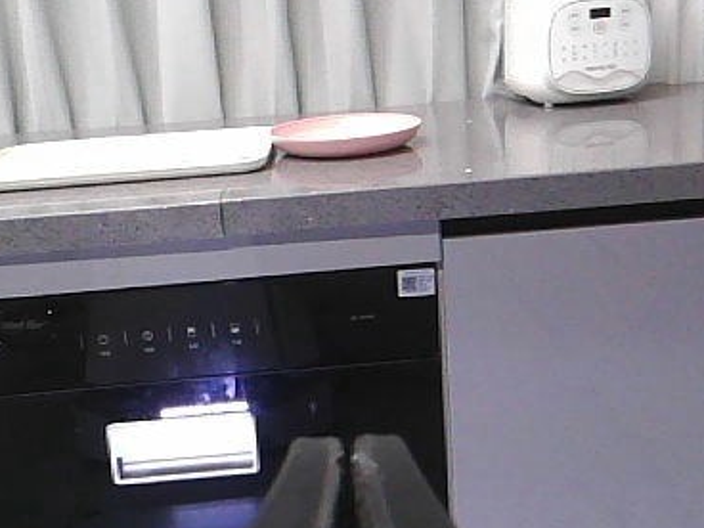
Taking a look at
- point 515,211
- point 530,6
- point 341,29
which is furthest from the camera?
point 341,29

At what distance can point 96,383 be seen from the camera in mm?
1037

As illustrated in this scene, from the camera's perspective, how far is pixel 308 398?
1.054 meters

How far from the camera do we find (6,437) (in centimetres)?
105.0

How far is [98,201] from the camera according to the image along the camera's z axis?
1.009 m

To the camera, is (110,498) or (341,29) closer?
(110,498)

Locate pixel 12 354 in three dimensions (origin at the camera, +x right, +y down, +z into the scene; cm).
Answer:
(-36.5, 9.8, 102.2)

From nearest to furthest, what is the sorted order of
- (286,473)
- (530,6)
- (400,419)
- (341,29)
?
(286,473)
(400,419)
(530,6)
(341,29)

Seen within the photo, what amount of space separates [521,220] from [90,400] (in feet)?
1.661

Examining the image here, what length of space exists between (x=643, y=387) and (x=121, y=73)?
37.86 inches

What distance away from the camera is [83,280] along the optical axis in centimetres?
100.0

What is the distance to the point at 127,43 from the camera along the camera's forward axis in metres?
1.544

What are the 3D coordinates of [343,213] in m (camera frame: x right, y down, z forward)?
(-0.009, -0.052, 0.975)

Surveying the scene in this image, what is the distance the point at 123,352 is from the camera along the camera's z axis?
1028mm

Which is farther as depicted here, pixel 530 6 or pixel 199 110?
pixel 199 110

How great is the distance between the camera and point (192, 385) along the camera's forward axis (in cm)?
104.3

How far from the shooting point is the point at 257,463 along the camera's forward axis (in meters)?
1.075

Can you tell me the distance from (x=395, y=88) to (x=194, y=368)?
73.1cm

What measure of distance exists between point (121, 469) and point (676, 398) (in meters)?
0.627

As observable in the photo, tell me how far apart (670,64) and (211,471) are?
1014 mm

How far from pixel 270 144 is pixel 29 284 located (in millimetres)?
340

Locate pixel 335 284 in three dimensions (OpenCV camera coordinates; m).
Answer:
(-0.018, 0.022, 1.014)
